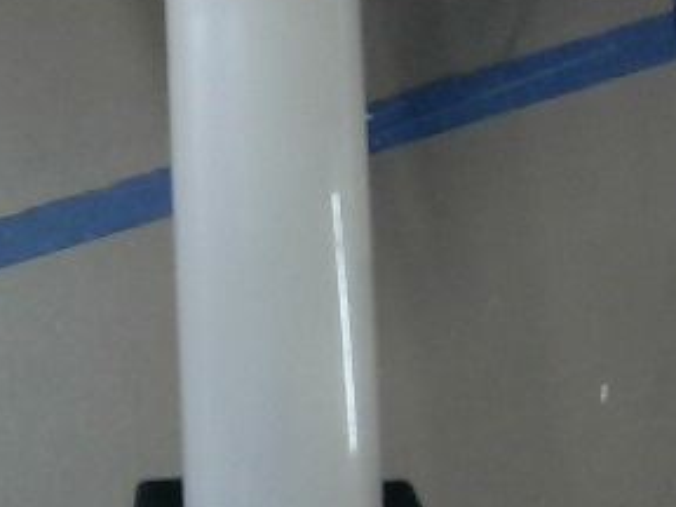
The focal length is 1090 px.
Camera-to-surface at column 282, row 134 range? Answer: 125 millimetres.
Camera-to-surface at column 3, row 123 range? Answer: 191 millimetres.
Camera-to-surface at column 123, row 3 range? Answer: 187 millimetres.
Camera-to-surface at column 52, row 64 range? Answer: 188 millimetres.
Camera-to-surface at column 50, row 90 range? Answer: 190 millimetres.
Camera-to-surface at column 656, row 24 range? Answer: 212 millimetres.
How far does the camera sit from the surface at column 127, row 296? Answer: 210 millimetres.
